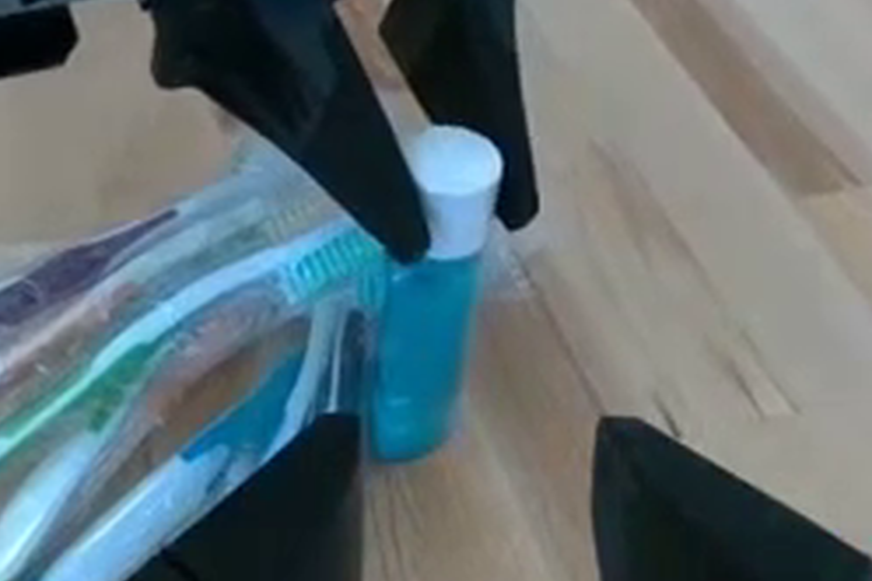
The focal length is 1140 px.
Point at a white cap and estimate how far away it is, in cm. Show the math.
Pixel: (453, 176)
Endpoints: (455, 131), (455, 257)
Size in the image = 257 − 131 = 126 px
Actual size ≈ 2.7 cm
Distance = focal length × actual size / size in the image = 1140 × 2.7 / 126 = 24.4 cm
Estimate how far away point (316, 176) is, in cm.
25.7
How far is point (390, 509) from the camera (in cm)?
28.9
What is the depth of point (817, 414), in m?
0.32
